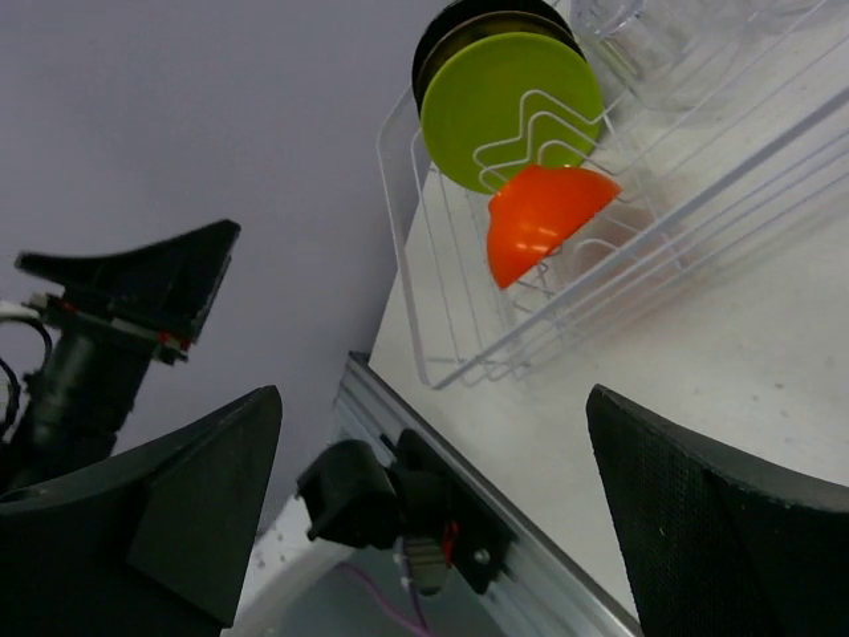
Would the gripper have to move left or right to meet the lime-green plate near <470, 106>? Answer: right
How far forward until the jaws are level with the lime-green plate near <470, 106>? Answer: 33.3 cm
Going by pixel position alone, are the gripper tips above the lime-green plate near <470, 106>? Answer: no
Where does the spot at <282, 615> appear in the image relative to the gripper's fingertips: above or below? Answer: below
